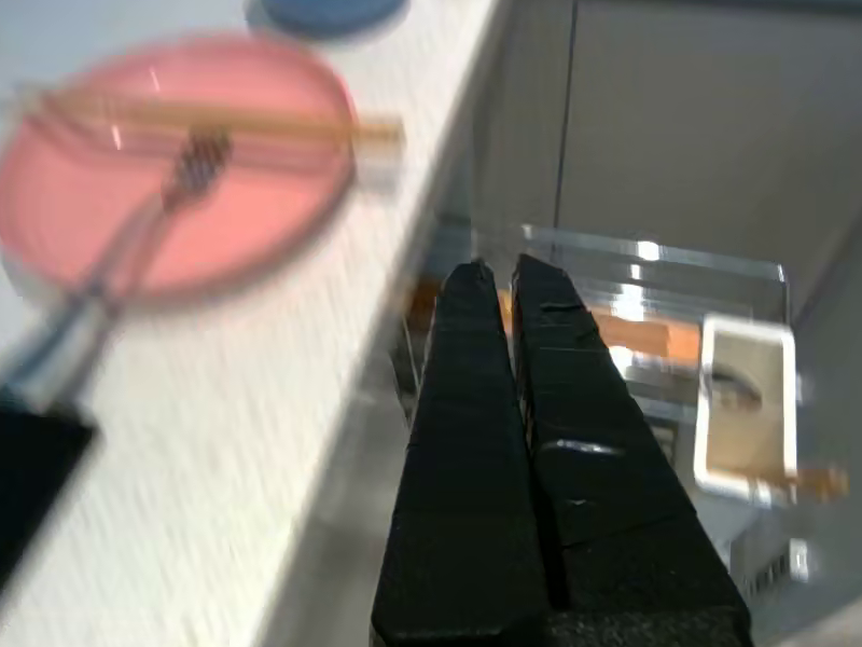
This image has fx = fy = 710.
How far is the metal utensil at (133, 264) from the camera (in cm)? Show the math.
True span ~ 17.3 cm
Edges: (15, 407), (228, 151)
Apparent span = sqrt((228 - 15)**2 + (407 - 151)**2) = 333 px
Depth = focal length * true span / apparent span = 710 * 17.3 / 333 = 36.9 cm
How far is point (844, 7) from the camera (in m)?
0.559
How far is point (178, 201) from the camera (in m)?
0.385
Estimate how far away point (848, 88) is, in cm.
60.9
